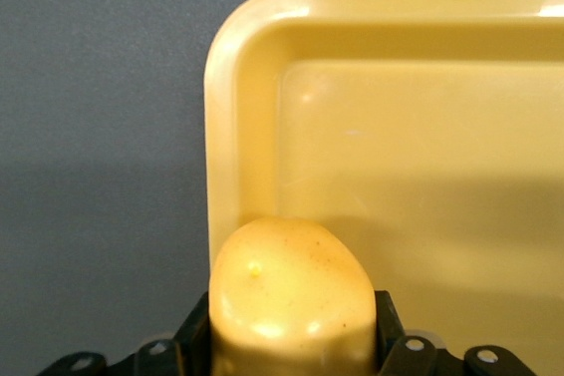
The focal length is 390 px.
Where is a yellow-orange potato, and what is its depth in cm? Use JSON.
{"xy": [291, 319], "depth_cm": 11.8}
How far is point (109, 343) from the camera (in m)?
0.22
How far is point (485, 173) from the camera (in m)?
0.18
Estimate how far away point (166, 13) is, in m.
0.18
